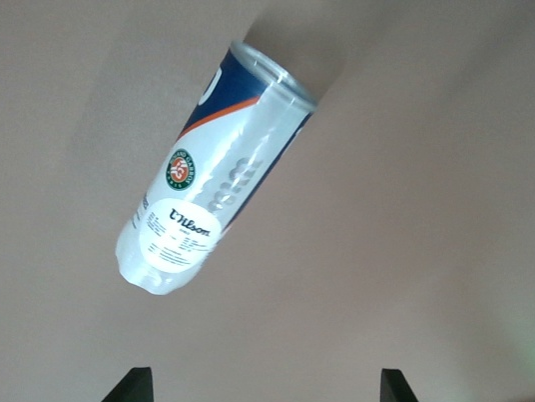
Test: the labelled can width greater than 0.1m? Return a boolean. false
